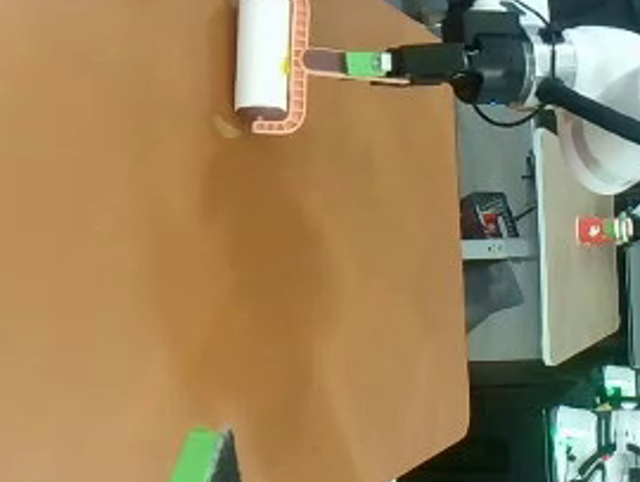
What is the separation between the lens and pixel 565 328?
2.12m

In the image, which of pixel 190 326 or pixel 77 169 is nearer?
pixel 77 169

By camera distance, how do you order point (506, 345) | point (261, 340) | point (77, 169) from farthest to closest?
point (506, 345) > point (261, 340) > point (77, 169)

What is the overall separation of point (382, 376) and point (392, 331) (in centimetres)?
5.7

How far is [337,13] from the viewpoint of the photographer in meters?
0.91

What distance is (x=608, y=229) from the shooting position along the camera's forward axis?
243.8cm

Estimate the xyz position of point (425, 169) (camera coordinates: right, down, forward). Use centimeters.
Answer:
(14.0, -9.5, 114.0)

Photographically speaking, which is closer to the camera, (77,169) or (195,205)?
(77,169)

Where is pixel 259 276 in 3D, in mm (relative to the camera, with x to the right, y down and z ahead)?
(-54, 31, 753)

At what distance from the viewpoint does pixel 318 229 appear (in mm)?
856

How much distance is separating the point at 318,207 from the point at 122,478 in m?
0.37

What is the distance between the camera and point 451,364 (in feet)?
3.87

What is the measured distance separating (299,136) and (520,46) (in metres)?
0.23

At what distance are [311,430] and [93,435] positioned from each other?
30.8cm

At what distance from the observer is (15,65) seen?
50.0 centimetres

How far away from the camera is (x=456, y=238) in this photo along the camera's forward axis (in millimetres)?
1227

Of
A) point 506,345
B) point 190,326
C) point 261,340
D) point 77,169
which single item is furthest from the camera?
point 506,345

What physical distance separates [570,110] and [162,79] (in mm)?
391

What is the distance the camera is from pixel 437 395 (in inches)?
44.29

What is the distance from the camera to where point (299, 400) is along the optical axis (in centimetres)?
80.3

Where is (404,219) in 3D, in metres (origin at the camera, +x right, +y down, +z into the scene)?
(0.104, -0.026, 1.062)

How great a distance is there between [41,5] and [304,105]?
11.96 inches
